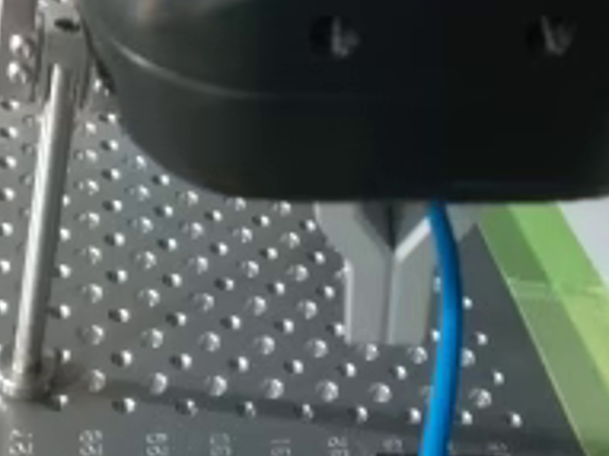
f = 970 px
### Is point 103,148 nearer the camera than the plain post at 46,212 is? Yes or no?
No

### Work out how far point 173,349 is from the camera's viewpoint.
Approx. 0.328 metres

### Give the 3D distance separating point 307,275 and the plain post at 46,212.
Approx. 0.141 metres

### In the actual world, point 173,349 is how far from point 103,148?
Approx. 0.116 metres

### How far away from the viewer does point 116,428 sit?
Approx. 0.297 metres

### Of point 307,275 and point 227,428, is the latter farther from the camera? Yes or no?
No

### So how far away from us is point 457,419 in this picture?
Approx. 0.340 metres

